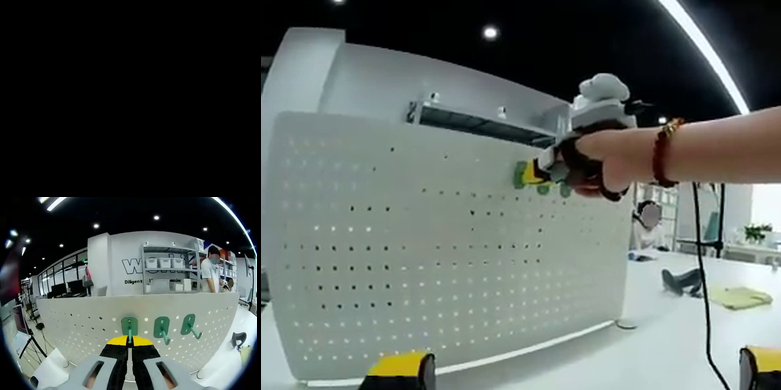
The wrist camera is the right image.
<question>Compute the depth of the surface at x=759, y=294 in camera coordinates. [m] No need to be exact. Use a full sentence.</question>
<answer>The z-distance from the camera to the surface at x=759, y=294 is 0.6 meters.</answer>
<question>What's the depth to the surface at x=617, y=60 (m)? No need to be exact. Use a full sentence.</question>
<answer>The depth at the surface at x=617, y=60 is 3.0 meters.</answer>
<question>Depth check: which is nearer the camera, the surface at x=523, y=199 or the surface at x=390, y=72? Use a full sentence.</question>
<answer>Of the surface at x=523, y=199 and the surface at x=390, y=72, the shallower in depth is the surface at x=523, y=199.</answer>
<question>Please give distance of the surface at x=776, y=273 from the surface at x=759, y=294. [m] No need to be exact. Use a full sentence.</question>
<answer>Taking depth into account, the surface at x=776, y=273 and the surface at x=759, y=294 are 0.7 meters apart.</answer>
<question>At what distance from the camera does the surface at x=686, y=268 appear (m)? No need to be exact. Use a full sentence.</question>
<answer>The surface at x=686, y=268 appears at a camera distance of 1.3 meters.</answer>
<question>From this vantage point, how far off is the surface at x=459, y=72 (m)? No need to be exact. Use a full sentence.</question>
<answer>From the viewpoint of this photo, the surface at x=459, y=72 is 2.9 meters away.</answer>
